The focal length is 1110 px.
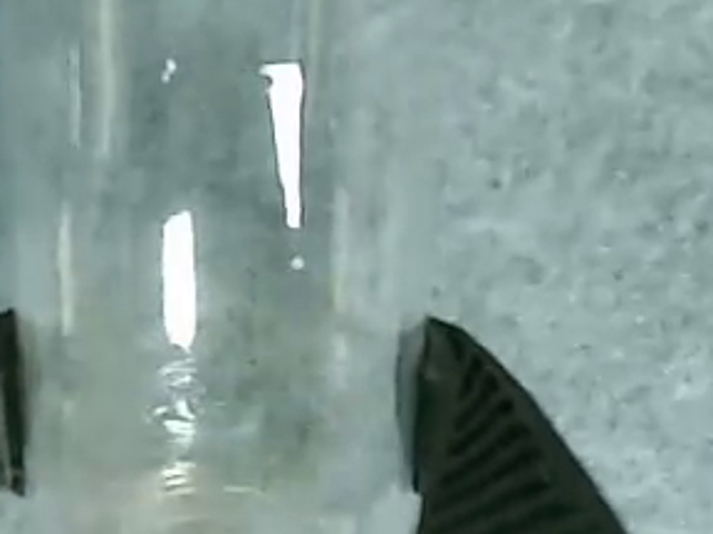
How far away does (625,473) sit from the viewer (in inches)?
6.09

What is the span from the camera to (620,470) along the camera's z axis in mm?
154

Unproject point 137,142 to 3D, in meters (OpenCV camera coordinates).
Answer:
(-0.024, -0.013, 0.119)

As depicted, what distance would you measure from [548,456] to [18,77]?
2.70 inches

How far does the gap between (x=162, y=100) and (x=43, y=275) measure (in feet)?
0.088

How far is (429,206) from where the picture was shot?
0.438 feet

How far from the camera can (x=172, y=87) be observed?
0.381 feet

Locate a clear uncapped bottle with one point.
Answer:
[206, 100]

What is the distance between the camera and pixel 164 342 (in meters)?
0.130

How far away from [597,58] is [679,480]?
0.060 metres

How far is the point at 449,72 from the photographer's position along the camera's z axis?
0.127 meters

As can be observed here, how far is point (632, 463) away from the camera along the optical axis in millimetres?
154

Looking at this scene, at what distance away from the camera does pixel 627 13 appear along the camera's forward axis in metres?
0.127

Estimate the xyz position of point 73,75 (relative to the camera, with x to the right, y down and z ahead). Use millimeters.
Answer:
(-31, -21, 118)
